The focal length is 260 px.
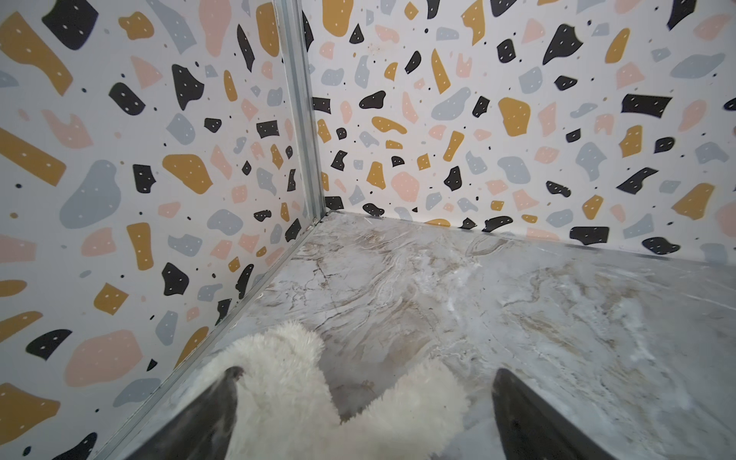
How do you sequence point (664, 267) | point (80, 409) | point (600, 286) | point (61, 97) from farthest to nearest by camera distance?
point (664, 267), point (600, 286), point (80, 409), point (61, 97)

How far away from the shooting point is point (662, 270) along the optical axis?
382 millimetres

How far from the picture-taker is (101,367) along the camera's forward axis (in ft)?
0.855

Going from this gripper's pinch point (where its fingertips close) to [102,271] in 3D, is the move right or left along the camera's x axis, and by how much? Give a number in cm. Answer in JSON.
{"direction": "left", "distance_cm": 25.7}

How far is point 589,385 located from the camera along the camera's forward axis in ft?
0.834

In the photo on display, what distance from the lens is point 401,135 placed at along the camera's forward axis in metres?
0.478

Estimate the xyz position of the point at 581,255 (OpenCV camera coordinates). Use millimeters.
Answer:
(351, 20, 416)

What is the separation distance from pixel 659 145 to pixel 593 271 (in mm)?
192

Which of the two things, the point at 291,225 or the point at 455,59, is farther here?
the point at 291,225

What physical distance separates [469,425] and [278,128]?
480 millimetres

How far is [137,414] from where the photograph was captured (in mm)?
296

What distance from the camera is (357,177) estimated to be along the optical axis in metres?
0.547

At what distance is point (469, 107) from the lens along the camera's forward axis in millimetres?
424

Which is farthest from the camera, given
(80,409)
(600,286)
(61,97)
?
(600,286)

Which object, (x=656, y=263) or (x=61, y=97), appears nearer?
(x=61, y=97)

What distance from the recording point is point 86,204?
238 millimetres

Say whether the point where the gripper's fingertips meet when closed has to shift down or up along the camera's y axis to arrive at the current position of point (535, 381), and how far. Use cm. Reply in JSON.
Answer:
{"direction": "down", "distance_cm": 8.0}

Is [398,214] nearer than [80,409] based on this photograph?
No

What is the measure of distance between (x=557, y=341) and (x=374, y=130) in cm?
41.1

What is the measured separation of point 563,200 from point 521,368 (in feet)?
1.040

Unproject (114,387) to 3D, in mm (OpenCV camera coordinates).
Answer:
(-265, 144, 274)

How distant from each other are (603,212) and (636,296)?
0.152 m

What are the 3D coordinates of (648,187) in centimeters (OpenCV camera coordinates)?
(44.1, -8.0, 40.1)

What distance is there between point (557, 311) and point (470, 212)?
228 mm

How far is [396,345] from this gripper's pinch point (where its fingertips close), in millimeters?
216

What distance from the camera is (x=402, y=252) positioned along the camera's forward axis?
1.445ft

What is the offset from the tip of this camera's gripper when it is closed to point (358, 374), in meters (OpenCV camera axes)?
(-0.004, 0.079, 0.178)
